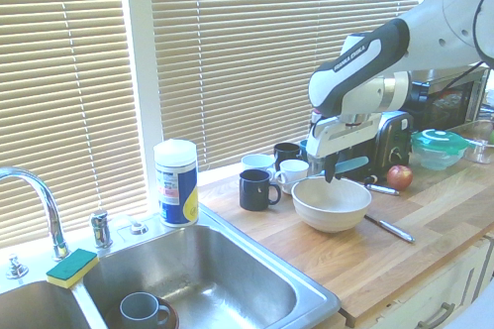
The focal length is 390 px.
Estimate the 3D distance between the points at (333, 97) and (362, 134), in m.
0.266
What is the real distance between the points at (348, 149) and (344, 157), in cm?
2.1
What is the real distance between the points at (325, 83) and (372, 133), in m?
0.302
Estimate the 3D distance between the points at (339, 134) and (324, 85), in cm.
20.2
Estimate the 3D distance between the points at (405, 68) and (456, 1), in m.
0.112
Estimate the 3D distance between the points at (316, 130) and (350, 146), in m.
0.134
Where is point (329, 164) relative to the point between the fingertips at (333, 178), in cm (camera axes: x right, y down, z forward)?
-2.3, -3.3, -3.6
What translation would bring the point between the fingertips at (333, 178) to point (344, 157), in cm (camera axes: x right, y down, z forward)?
1.0, -5.2, -4.1
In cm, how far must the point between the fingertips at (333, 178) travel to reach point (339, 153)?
8.6
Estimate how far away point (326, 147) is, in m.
0.850
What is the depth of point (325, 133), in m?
0.825
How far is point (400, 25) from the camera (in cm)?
52.9
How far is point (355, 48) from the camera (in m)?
0.605
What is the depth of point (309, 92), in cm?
73.0
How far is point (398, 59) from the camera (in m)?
0.541
